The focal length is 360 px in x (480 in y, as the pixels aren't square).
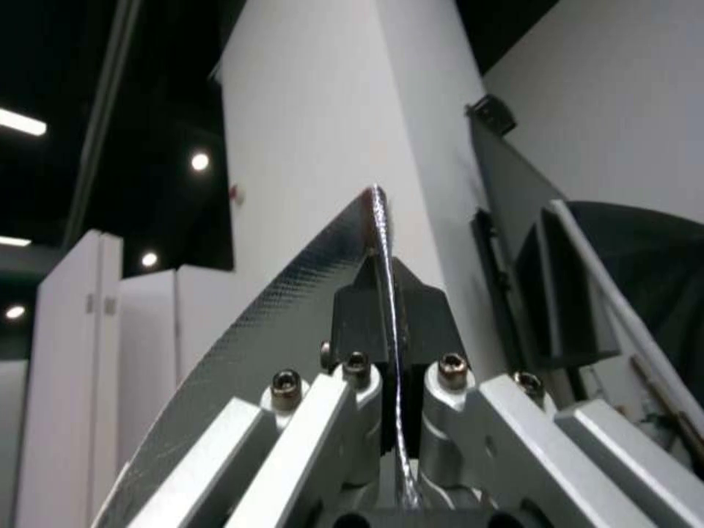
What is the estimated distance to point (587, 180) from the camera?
8.374 feet

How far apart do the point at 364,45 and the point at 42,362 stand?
4.633 feet

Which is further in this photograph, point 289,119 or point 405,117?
point 289,119

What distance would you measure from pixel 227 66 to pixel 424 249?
1808mm

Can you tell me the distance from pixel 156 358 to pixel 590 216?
161.7 centimetres

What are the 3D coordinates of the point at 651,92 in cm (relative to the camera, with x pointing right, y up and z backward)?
(193.8, 86.5, -231.0)

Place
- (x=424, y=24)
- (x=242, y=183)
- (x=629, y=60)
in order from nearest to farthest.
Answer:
(x=424, y=24) < (x=242, y=183) < (x=629, y=60)

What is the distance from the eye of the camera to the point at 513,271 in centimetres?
87.7

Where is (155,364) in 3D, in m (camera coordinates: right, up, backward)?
(-0.744, -0.270, -1.324)

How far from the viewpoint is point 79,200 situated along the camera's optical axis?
343.7cm

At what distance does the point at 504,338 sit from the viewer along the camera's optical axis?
3.364 ft

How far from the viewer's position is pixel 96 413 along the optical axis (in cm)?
101.7

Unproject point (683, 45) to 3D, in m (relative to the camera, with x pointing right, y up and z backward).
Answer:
(2.044, 1.041, -2.208)

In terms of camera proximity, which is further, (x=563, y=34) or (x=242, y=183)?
(x=563, y=34)

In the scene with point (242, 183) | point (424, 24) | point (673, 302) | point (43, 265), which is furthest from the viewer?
point (43, 265)

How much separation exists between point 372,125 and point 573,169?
80.04 inches

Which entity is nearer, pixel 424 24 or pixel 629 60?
pixel 424 24

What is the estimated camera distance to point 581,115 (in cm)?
260.1

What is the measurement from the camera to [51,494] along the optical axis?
3.310ft

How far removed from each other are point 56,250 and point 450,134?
4.37 metres

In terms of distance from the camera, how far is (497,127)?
1.44 metres

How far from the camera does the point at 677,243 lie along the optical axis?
1.15m

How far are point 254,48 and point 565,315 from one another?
188.9 centimetres
